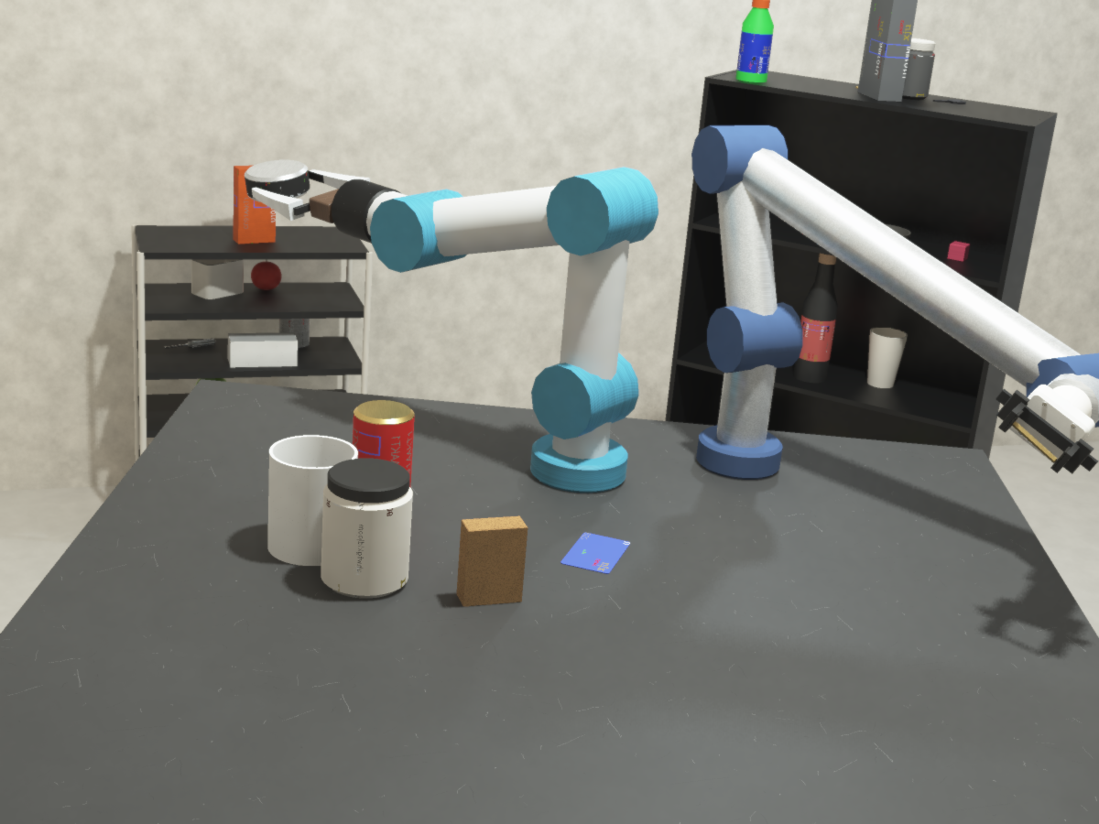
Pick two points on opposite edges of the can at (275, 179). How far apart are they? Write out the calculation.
Real size ≈ 8.2 cm
Edges: (246, 182), (308, 177)
Size in the image = √((308 − 246)² + (182 − 177)²) = 62 px
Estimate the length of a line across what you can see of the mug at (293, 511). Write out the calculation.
Real size ≈ 13.7 cm
Edges: (278, 558), (319, 436)
Size in the image = √((319 − 278)² + (558 − 436)²) = 129 px
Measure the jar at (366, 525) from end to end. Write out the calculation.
Real size ≈ 13.7 cm
Edges: (363, 598), (369, 459)
Size in the image = √((369 − 363)² + (598 − 459)²) = 139 px
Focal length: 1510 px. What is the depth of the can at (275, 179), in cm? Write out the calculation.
Distance from the camera = focal length × real size / size in the image = 1510 × 8.2 / 62 = 199.7 cm
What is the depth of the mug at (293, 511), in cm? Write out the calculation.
Distance from the camera = focal length × real size / size in the image = 1510 × 13.7 / 129 = 160.4 cm
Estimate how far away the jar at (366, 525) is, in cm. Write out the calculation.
Distance from the camera = focal length × real size / size in the image = 1510 × 13.7 / 139 = 148.8 cm
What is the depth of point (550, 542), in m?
1.643
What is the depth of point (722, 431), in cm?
187.0
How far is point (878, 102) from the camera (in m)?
2.464
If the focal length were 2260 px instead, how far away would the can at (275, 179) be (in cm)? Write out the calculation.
Distance from the camera = focal length × real size / size in the image = 2260 × 8.2 / 62 = 298.9 cm
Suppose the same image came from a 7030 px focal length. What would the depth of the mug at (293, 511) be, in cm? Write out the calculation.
Distance from the camera = focal length × real size / size in the image = 7030 × 13.7 / 129 = 746.6 cm
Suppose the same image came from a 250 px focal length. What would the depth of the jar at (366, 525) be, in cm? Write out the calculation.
Distance from the camera = focal length × real size / size in the image = 250 × 13.7 / 139 = 24.6 cm
